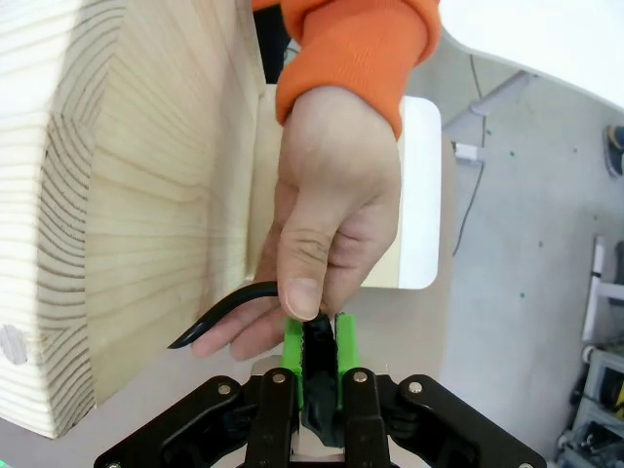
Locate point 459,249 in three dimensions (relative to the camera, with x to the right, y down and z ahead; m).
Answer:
(0.585, 0.030, 1.329)

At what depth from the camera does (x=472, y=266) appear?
1330 millimetres

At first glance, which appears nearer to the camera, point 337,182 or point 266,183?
point 337,182

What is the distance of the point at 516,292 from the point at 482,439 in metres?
1.522

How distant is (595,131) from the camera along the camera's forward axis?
4.500 ft

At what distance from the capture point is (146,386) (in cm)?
38.3

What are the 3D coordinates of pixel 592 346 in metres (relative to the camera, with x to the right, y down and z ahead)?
(1.397, 0.524, 1.318)

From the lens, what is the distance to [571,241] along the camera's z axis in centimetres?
135.4

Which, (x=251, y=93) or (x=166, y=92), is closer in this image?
(x=166, y=92)

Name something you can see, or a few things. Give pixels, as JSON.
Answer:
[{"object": "cable", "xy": [225, 310]}]

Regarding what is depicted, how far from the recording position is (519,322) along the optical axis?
1338mm

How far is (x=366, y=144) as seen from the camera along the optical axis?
0.151m

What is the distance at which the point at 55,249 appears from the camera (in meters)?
0.060

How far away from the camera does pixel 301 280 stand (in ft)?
0.459

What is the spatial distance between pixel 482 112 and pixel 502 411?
130.1cm

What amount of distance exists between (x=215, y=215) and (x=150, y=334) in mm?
106

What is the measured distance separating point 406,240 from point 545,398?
5.368ft
